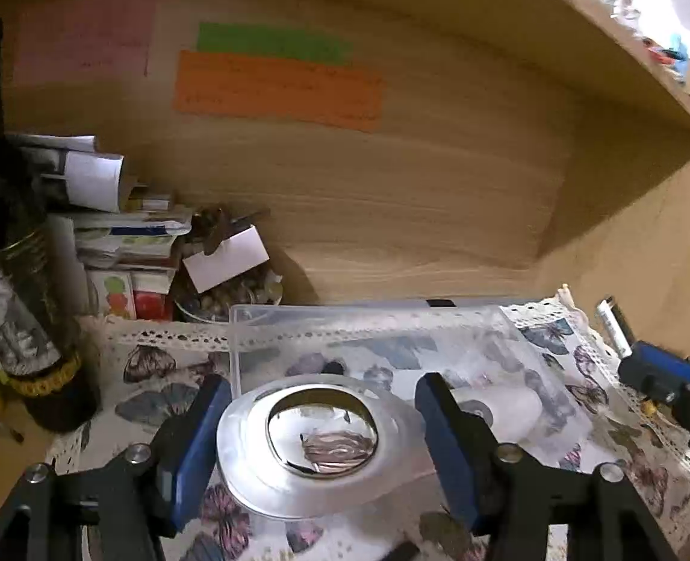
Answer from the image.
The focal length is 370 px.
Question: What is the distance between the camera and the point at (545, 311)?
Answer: 48.2 cm.

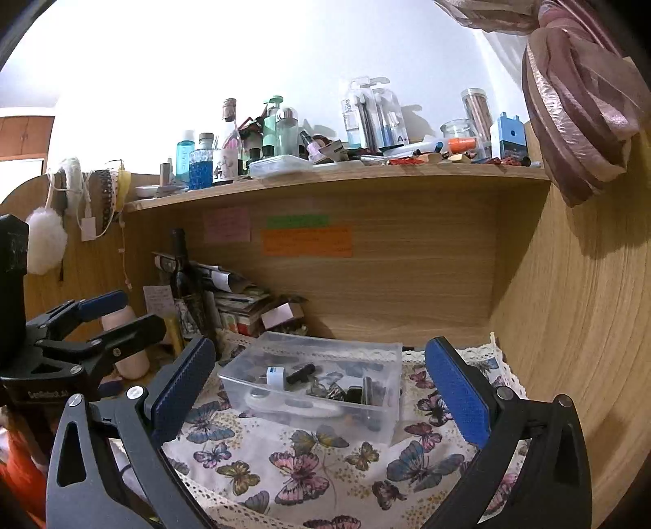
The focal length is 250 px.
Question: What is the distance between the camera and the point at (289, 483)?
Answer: 21.4 cm.

